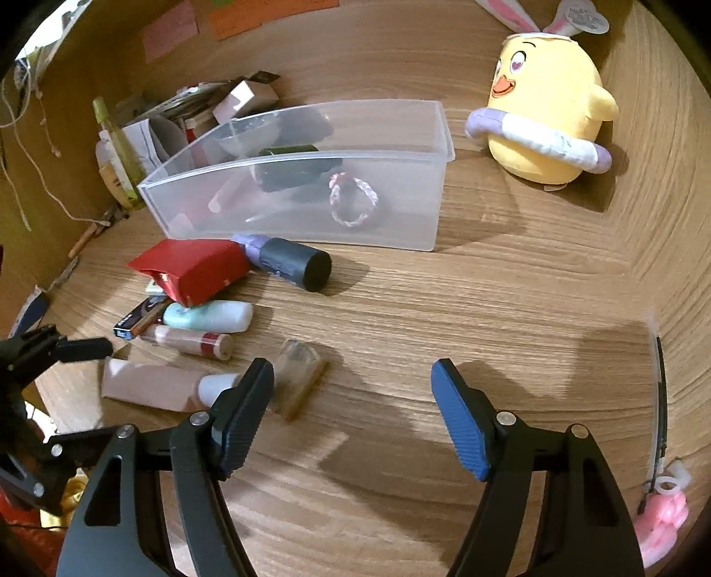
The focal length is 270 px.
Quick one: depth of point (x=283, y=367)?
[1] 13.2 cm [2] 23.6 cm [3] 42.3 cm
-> 1
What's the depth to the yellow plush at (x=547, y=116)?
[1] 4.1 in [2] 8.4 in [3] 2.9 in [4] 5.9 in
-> 4
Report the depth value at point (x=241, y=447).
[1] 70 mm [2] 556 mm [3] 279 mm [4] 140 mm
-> 1
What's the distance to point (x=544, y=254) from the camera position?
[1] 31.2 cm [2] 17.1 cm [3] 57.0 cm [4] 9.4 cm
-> 2
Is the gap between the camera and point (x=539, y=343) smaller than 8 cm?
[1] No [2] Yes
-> 1
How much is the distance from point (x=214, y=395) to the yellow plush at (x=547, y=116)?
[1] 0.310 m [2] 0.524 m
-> 1
